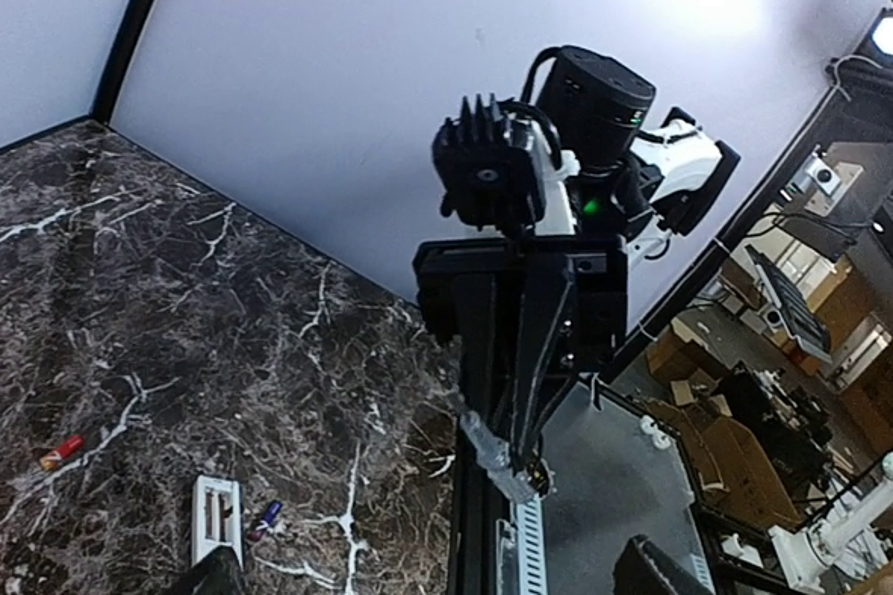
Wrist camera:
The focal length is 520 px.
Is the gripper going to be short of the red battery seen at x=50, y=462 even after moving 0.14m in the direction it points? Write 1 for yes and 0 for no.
1
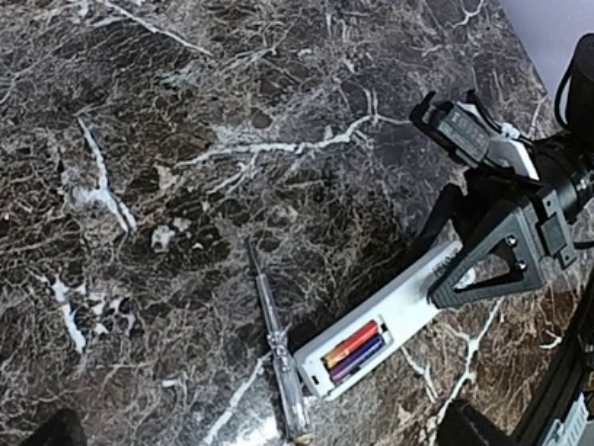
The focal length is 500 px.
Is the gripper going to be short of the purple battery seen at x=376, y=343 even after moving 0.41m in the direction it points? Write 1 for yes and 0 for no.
0
